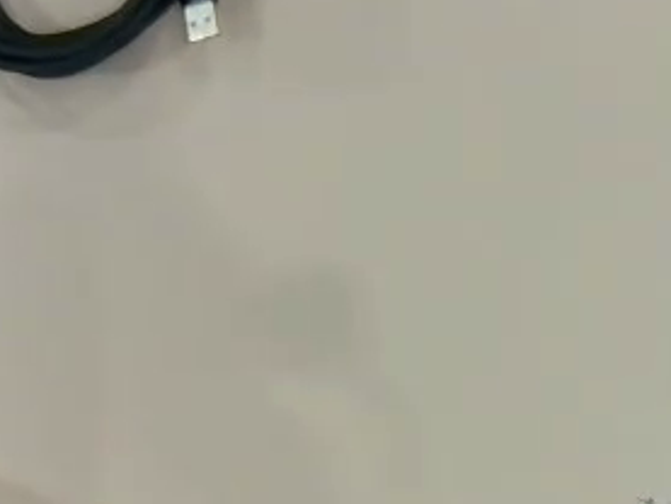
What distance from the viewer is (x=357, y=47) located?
0.327 meters

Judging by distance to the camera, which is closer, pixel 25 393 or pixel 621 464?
pixel 621 464

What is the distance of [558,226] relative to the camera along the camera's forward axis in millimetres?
323

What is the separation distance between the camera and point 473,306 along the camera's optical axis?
327 mm

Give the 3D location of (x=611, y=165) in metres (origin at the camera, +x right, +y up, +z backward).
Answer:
(0.104, 0.033, -0.320)

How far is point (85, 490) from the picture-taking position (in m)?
0.345

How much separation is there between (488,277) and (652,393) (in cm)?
8.0

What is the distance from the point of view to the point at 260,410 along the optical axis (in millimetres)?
337

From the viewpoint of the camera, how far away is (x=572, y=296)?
1.061ft

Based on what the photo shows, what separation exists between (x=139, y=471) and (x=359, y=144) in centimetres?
15.7

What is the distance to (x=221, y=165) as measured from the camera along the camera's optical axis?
33.3 cm

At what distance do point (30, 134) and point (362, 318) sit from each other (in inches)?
6.01

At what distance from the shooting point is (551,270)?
32.4 centimetres

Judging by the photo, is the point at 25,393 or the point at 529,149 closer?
the point at 529,149

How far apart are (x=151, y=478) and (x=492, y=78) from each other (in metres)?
0.207

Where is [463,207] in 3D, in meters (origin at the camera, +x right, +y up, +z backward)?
(0.048, 0.017, -0.326)

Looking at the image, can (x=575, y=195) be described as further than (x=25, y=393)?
No

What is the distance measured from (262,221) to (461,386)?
0.098 metres

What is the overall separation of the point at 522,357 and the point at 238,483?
0.400ft

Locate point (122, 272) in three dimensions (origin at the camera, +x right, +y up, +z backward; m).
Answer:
(-0.084, -0.007, -0.339)

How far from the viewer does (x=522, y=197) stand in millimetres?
324
